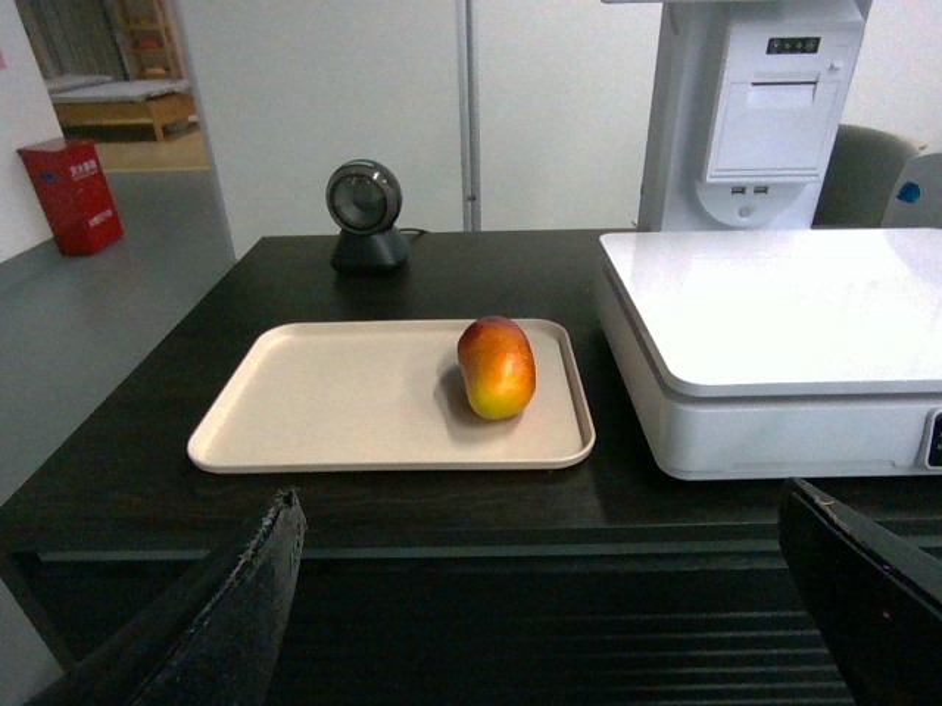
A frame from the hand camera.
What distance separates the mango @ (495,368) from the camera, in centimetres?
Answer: 44.8 centimetres.
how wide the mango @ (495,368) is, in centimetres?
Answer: 5.7 centimetres.
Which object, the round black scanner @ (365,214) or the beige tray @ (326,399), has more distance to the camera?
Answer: The round black scanner.
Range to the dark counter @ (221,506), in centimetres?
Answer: 40.1 centimetres.
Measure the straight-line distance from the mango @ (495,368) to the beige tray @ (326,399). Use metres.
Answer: 0.155 metres.
